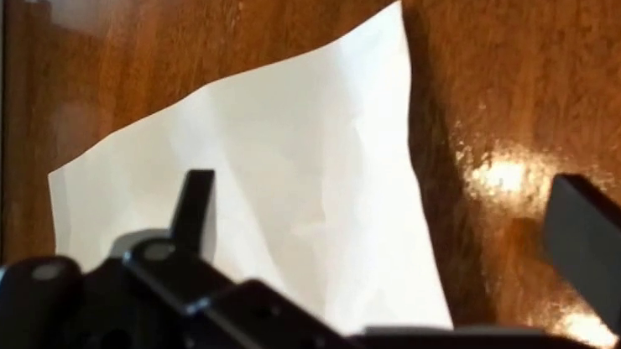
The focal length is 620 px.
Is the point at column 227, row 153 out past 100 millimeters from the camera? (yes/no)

Yes.

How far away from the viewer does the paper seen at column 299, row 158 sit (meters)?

0.268 meters from the camera.

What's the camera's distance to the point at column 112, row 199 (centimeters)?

Close to 35.1 centimeters.

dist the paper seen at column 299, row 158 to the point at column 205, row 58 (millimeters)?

Just about 90 millimeters.

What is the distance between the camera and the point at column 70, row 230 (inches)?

Depth: 15.1 inches.

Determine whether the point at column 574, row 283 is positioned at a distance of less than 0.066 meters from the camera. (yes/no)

No.

